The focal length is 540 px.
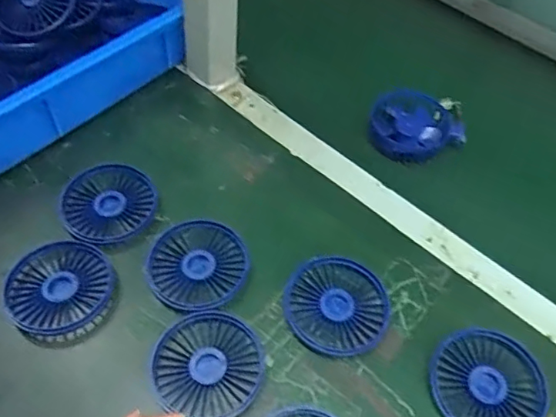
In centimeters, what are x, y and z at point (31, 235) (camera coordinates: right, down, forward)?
(-21.7, 2.3, 47.6)

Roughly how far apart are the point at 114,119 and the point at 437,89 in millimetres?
516

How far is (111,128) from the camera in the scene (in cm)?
57.4

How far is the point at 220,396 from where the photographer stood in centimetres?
41.6

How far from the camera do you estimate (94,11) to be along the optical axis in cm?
59.5

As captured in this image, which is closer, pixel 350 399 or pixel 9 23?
pixel 350 399

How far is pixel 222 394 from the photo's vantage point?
0.418 metres

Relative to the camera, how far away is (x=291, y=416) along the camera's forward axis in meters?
0.405

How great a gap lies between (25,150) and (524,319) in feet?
1.622

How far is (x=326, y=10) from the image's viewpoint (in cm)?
75.8

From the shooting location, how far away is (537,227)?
93.0 cm

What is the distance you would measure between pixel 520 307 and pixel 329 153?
236mm

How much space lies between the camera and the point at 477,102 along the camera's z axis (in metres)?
0.868

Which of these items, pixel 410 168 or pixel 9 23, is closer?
pixel 9 23

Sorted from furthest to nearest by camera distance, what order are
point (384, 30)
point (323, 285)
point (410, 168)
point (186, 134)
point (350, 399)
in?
point (410, 168), point (384, 30), point (186, 134), point (323, 285), point (350, 399)

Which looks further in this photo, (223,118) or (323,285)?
(223,118)

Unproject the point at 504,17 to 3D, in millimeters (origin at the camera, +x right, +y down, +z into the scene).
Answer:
(319, -269, 760)

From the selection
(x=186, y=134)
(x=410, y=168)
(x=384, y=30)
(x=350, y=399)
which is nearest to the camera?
(x=350, y=399)

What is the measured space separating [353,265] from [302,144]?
0.159 m

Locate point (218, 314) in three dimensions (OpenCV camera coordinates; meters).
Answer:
(-0.050, 0.088, 0.449)

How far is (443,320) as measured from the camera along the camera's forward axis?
462 mm

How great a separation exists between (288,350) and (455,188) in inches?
23.52

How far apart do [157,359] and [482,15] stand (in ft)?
2.165
